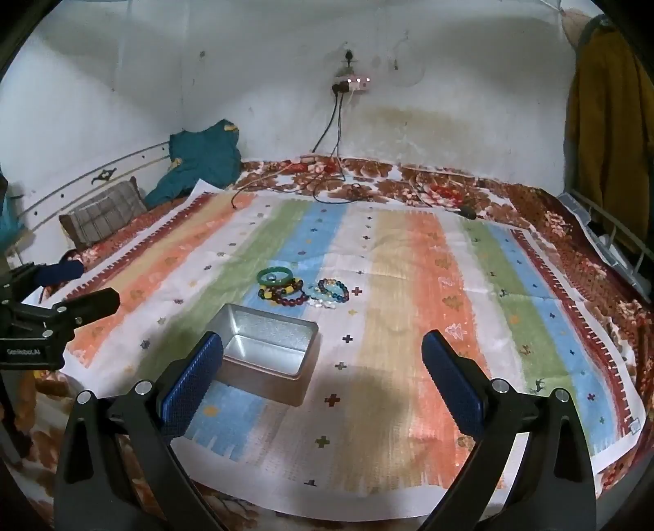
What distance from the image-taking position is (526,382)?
0.900 ft

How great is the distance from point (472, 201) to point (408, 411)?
87.7 cm

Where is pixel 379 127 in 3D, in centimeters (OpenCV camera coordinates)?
(23.9, -63.4, 100.2)

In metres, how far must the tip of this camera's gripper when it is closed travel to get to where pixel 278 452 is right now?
0.198

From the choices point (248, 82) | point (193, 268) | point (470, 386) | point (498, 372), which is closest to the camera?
point (470, 386)

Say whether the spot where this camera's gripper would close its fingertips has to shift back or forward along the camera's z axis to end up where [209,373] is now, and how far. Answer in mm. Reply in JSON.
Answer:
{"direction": "back", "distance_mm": 39}

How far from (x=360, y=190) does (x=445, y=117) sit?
550mm

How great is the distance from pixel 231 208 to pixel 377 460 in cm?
84.1

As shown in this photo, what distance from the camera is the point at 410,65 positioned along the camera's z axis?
0.791 metres

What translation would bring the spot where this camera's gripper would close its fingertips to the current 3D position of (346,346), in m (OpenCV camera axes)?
(0.029, 0.085, 0.238)

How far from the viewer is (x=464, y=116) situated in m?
0.859

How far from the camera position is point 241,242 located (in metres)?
0.630

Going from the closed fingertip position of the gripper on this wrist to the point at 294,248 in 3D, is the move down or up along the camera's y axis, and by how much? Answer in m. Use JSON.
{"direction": "up", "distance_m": 0.083}

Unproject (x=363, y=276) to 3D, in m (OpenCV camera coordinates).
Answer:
(0.076, 0.020, 0.511)

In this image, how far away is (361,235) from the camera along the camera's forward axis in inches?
26.17

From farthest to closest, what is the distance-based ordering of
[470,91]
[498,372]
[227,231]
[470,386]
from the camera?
[470,91] > [227,231] > [498,372] > [470,386]

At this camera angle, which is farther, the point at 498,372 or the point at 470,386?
the point at 498,372

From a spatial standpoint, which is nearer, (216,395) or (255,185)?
(216,395)

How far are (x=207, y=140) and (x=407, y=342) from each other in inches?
51.35

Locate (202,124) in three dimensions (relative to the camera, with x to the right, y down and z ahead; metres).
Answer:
(-0.720, -0.826, 1.154)

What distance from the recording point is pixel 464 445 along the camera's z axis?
0.219m

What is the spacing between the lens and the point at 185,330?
0.373 m

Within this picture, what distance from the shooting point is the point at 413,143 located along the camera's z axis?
1.001 m

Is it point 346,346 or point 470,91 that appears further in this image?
point 470,91

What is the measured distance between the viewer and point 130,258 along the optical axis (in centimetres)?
56.1

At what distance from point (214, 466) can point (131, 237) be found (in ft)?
2.604

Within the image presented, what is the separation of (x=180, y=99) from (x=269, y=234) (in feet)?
3.983
